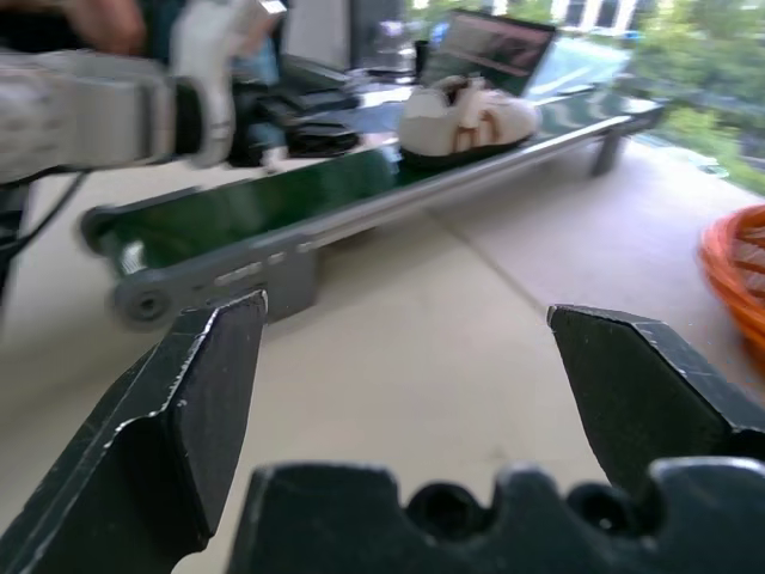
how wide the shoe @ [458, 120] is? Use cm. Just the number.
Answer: 6.7
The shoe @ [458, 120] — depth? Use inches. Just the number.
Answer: 14.2
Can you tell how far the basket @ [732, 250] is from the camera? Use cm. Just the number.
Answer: 33.5
